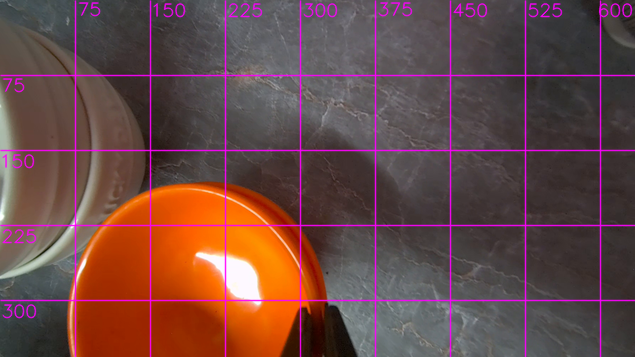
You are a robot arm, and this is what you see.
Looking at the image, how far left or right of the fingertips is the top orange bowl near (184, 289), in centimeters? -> 6.6 cm to the left
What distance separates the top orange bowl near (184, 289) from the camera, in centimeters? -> approximately 12.0 cm
